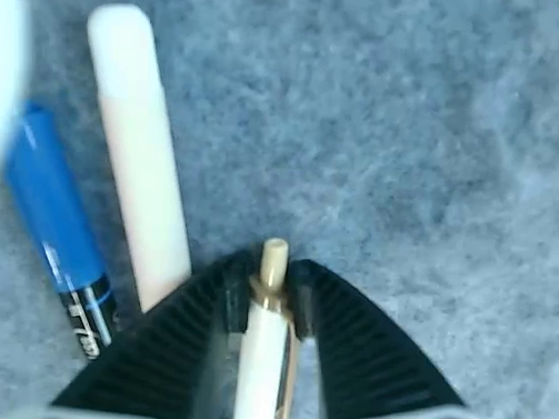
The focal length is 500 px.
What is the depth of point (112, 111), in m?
0.097
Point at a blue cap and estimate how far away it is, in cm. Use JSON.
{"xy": [40, 180], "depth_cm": 10.1}
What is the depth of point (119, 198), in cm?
10.7
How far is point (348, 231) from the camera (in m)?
0.115
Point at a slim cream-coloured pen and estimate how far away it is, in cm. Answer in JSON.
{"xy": [131, 95], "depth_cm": 9.6}
